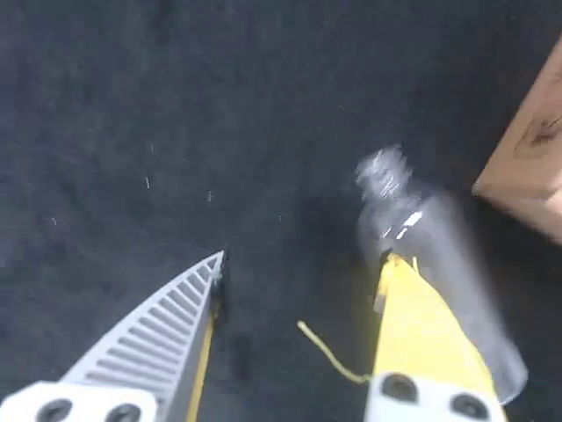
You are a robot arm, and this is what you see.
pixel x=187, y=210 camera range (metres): 0.184
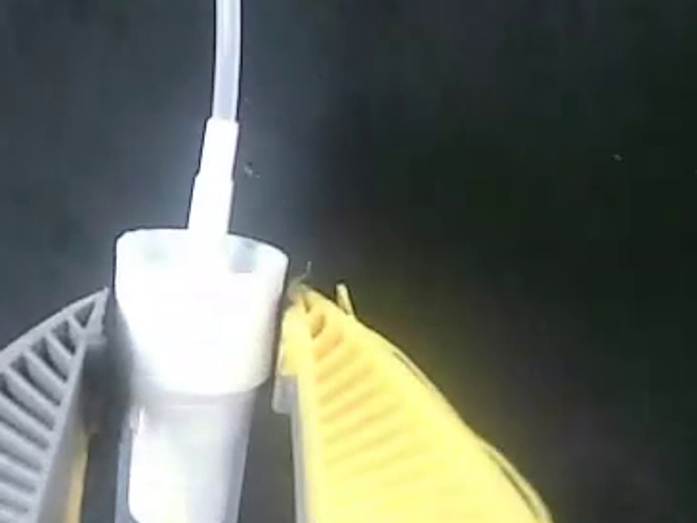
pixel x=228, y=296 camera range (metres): 0.114
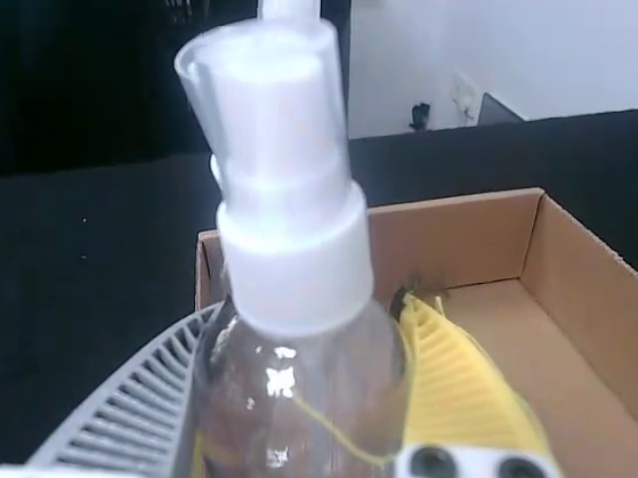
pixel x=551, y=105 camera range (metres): 1.092
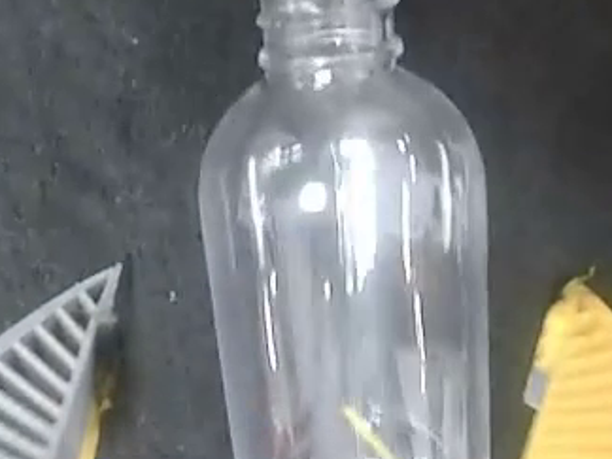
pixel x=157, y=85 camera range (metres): 0.142
